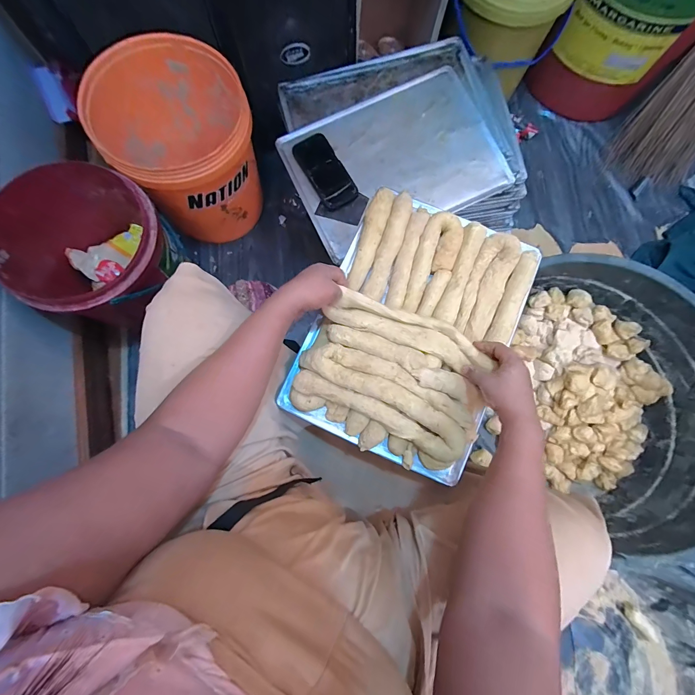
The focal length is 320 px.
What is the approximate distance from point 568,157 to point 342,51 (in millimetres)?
740

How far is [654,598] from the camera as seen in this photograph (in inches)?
26.37

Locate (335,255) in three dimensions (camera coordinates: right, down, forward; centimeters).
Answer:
(-2.6, -19.9, 68.4)

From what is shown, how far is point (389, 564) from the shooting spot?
38.3 centimetres

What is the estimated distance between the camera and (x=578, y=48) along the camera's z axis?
0.820m

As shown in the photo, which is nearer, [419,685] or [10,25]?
[419,685]

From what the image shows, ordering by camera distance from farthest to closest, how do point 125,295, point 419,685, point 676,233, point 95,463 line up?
point 676,233 → point 125,295 → point 419,685 → point 95,463

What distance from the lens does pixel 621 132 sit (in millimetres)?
924

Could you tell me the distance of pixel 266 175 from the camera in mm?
868

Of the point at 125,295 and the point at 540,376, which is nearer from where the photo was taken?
the point at 125,295

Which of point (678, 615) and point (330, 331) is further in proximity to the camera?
point (678, 615)

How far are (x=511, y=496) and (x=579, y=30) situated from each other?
1130 mm

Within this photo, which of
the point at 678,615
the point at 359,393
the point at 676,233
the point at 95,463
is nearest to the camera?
the point at 95,463

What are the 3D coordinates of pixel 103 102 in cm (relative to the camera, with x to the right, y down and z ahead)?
(-47.9, -48.0, 62.2)

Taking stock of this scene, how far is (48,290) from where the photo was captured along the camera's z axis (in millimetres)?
710

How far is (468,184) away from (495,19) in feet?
1.319

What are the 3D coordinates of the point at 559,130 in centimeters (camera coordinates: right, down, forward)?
(64.9, -66.5, 97.1)

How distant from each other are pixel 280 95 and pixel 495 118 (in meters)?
0.495

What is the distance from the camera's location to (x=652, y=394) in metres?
0.752

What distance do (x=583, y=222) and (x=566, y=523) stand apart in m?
0.898

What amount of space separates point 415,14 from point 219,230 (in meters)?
0.769

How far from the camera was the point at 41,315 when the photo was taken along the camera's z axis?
2.019 feet

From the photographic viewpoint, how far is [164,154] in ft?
2.614
